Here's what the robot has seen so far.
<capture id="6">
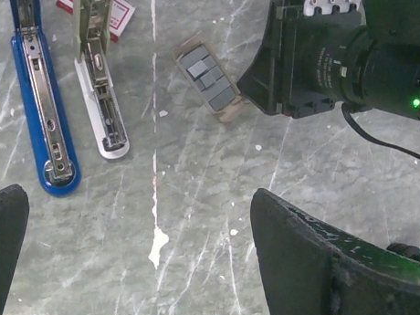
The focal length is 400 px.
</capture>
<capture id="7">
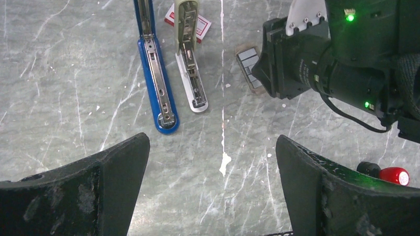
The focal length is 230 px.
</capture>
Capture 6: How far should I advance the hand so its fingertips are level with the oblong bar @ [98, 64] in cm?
Around 19.4 centimeters
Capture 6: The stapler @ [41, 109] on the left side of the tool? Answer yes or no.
Yes
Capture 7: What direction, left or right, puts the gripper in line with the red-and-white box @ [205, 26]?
Left
